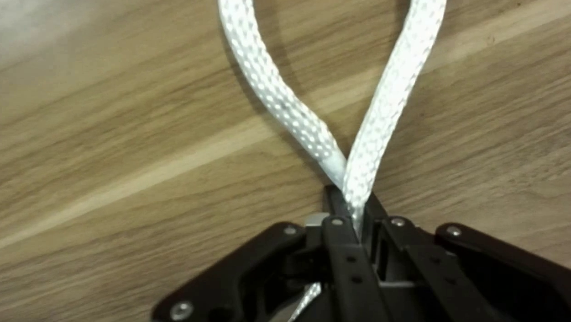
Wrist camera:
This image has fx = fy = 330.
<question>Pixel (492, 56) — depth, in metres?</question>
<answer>0.151</answer>
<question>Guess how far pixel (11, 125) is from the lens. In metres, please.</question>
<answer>0.162</answer>
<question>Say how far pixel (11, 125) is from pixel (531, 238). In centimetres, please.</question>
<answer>27.2</answer>
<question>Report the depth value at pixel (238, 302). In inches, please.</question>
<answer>3.5</answer>
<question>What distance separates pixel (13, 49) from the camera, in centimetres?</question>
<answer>15.1</answer>
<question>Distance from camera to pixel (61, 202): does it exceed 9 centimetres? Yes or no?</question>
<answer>Yes.</answer>
